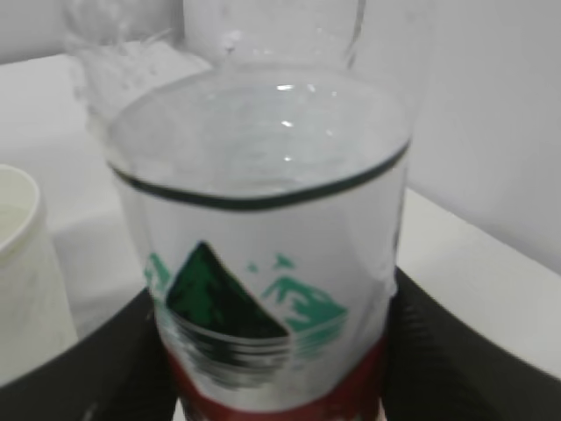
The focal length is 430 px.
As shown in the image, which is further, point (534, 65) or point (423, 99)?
point (423, 99)

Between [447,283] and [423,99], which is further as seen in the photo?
[423,99]

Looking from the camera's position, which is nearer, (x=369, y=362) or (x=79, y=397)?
(x=79, y=397)

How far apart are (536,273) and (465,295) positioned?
0.060m

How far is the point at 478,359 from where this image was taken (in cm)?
7.2

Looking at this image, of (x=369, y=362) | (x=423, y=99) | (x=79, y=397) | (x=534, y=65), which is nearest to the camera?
(x=79, y=397)

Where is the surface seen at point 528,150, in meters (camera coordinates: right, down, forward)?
(0.175, -0.031, 0.309)

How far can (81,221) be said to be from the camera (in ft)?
1.124

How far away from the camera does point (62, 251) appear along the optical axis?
0.316m

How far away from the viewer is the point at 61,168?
0.403 metres

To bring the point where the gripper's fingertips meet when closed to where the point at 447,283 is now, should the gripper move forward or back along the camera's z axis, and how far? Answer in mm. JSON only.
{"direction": "forward", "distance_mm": 172}

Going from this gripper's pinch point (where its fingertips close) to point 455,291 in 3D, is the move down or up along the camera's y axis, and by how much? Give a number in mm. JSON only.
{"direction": "down", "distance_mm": 39}

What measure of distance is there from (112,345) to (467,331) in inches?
2.57

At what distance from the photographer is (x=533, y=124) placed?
0.299m

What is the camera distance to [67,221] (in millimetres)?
343

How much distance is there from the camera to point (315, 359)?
0.072 meters

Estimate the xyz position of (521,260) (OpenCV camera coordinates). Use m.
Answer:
(0.172, 0.048, 0.312)

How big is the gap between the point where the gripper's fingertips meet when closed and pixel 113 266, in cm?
21.8

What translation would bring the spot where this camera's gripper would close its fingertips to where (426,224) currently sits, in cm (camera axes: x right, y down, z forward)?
(11.6, -0.2, 22.3)

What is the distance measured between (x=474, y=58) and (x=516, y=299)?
17.0cm

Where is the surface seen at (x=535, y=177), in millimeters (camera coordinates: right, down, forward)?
(182, -12, 312)

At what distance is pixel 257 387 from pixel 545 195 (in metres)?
0.309

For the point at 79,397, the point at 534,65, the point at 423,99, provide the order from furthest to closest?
the point at 423,99 → the point at 534,65 → the point at 79,397

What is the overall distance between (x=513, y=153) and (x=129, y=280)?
11.30 inches

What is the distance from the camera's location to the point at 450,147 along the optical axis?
0.353 meters

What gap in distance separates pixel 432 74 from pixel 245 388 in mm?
323

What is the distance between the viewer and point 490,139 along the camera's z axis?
32.6cm
